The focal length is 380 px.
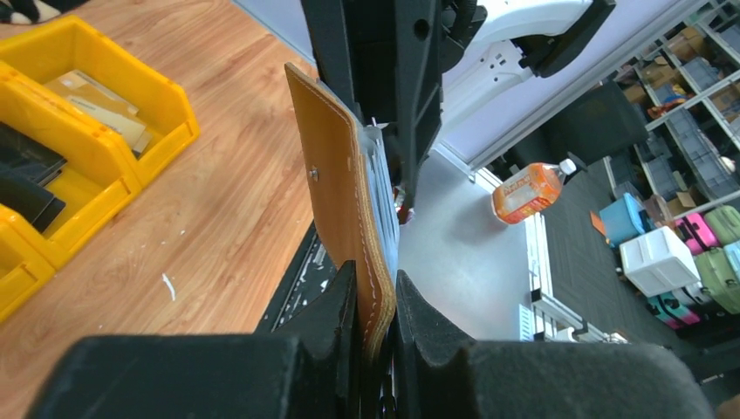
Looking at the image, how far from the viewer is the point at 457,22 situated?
30.5 cm

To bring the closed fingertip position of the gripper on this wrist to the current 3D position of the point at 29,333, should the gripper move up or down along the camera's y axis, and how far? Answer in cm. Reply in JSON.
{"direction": "down", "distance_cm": 9.0}

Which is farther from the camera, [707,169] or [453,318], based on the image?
[707,169]

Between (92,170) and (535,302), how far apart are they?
0.84 m

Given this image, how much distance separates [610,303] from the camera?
10.383 ft

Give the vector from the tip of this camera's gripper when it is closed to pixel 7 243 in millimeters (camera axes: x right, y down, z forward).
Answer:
(-304, 6, 158)

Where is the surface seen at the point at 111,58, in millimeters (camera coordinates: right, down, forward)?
(-322, -189, 452)

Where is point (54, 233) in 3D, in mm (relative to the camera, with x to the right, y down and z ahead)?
(-327, 20, 378)

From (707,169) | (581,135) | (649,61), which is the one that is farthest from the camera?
(649,61)

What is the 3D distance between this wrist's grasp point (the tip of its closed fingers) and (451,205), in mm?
715

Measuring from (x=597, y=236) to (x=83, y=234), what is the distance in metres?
4.17

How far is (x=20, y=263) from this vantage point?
0.33 meters

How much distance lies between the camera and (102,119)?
17.79 inches

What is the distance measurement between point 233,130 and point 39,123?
0.24m

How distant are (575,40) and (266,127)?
465 mm

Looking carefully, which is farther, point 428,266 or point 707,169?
point 707,169

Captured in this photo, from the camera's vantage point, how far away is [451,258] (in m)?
0.75

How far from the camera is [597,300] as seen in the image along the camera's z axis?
3.04 m

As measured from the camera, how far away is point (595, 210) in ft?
13.29

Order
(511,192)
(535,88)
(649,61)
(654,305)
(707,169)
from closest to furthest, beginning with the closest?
(535,88)
(511,192)
(654,305)
(707,169)
(649,61)

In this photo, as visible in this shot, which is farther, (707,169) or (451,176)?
(707,169)

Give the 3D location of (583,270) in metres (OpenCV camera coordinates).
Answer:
(1.750, 0.480, 3.170)

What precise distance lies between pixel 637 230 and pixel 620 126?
6.195 feet

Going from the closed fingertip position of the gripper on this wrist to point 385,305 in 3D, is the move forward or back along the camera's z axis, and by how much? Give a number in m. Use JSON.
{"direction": "back", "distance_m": 0.052}

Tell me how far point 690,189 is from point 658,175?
0.37m

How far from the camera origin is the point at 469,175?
956mm

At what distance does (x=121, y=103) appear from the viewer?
0.48 metres
